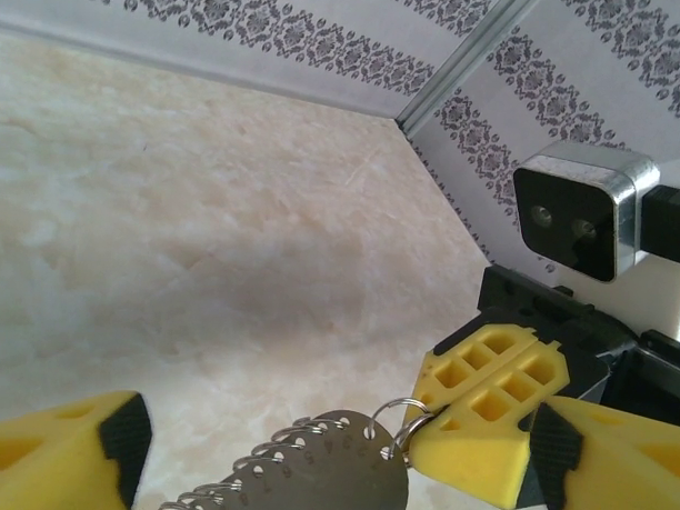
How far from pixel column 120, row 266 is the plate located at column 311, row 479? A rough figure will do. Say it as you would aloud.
twenty-six centimetres

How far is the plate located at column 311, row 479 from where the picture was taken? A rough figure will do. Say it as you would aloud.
twelve centimetres

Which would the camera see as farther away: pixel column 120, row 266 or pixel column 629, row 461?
pixel column 120, row 266

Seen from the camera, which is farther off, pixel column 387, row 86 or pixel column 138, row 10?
pixel column 387, row 86

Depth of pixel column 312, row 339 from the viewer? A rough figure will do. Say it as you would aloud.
forty centimetres

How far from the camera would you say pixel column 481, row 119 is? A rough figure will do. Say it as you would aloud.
seventy-nine centimetres

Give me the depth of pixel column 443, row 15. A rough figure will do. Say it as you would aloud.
sixty-nine centimetres

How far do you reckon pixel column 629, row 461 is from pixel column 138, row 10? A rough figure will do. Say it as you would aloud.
fifty-six centimetres

